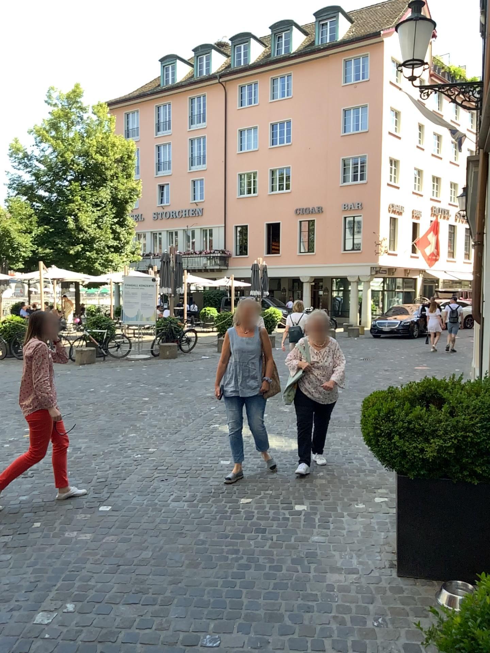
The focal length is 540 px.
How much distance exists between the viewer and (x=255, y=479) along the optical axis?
4.88 metres

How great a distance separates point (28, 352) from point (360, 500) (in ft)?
9.50

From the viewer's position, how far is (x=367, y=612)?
110 inches

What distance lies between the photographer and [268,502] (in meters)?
4.34

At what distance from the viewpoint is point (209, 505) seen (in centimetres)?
429

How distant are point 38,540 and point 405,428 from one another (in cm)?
255

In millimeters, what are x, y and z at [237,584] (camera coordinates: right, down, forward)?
(-49, 1476, 3098)

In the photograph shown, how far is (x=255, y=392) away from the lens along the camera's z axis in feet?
16.1

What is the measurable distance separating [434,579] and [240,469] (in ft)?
6.67

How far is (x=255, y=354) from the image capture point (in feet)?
15.8

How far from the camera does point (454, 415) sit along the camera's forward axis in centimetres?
303

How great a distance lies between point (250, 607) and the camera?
2.87 meters

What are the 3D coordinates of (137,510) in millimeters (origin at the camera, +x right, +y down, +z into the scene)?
(-835, 1432, 4203)

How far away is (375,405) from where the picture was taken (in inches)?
133

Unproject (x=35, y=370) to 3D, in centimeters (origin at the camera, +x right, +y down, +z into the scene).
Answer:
(-167, 36, 434)

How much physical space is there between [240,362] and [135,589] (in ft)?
7.20

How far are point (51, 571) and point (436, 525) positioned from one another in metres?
2.29
